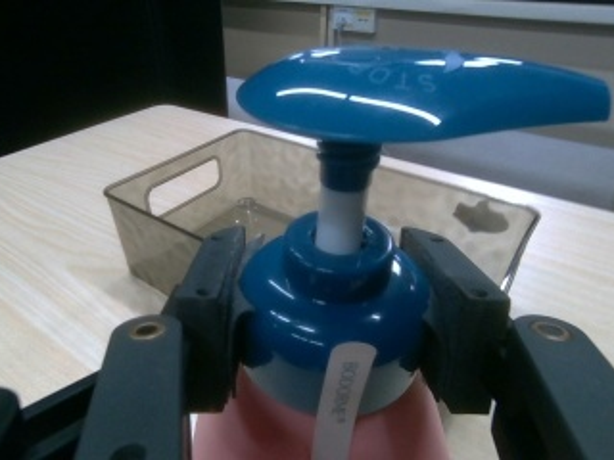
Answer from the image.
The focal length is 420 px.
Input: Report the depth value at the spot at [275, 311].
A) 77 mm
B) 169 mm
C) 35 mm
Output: A) 77 mm
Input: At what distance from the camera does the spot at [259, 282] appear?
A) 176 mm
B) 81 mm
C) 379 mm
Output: B) 81 mm
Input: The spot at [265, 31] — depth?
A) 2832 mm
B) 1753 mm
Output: B) 1753 mm
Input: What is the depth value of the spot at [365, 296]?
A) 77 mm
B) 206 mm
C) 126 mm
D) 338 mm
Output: A) 77 mm
